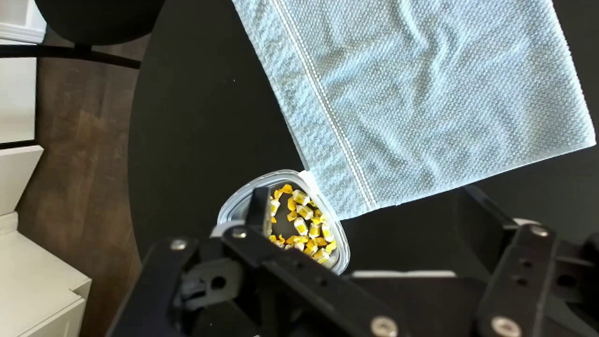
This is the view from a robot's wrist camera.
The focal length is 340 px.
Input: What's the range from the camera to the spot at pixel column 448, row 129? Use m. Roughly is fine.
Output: About 0.43 meters
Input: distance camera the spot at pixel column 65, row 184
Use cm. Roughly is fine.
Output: About 168 centimeters
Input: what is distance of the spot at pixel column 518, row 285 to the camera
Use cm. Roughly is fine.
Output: About 8 centimeters
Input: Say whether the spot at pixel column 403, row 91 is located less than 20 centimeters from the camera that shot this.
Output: No
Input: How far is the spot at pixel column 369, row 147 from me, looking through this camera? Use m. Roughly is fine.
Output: About 0.46 meters
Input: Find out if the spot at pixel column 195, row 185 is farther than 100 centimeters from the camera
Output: No
